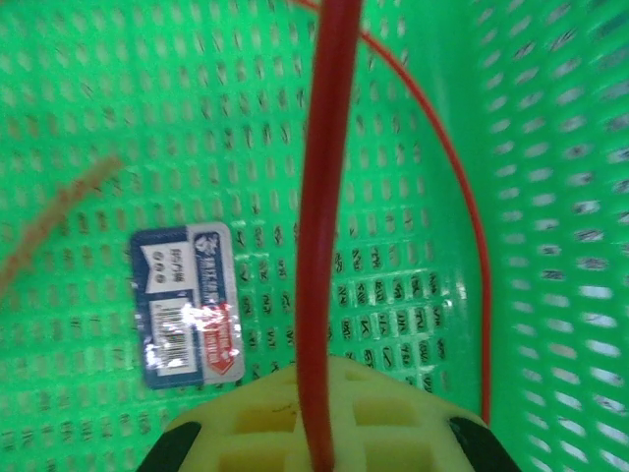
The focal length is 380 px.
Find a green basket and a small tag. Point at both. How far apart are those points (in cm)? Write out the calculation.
Green basket: pixel (191, 88), depth ≈ 13.3 cm
Small tag: pixel (184, 280), depth ≈ 13.1 cm
Offset across the image ≈ 6.7 cm
Depth offset = 13.3 - 13.1 = 0.2 cm
Distance = √(offset across the image² + depth offset²) = √(6.7² + 0.2²) = 6.7 cm
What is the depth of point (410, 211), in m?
0.14
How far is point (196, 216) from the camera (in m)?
0.13
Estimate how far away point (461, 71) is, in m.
0.13
